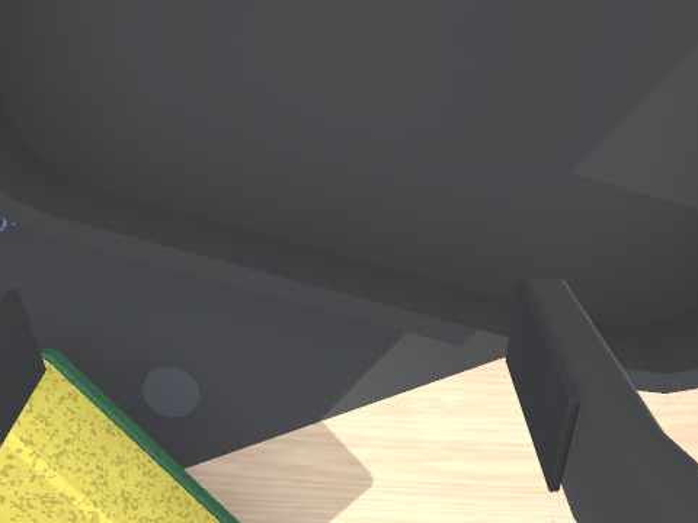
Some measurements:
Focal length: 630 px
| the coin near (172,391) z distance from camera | 202 mm. |
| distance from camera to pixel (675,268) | 185 mm. |
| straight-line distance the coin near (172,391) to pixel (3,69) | 105 mm. |
